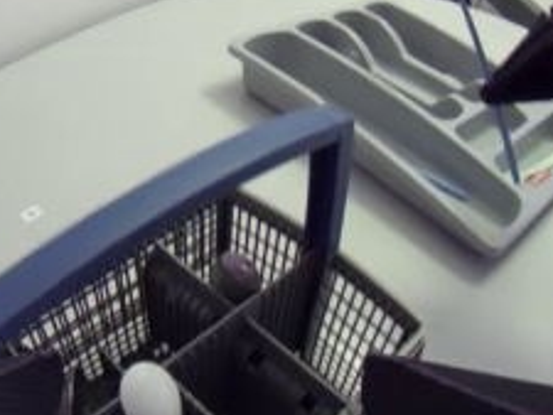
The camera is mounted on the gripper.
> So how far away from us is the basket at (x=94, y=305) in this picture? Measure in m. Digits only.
0.29
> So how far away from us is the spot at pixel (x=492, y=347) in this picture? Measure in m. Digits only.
0.40
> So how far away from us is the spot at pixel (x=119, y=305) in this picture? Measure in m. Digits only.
0.30
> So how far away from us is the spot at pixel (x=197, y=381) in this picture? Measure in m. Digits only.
0.27
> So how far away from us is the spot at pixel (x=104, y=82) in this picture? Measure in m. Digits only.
0.63
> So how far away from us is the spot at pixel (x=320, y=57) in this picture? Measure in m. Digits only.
0.61
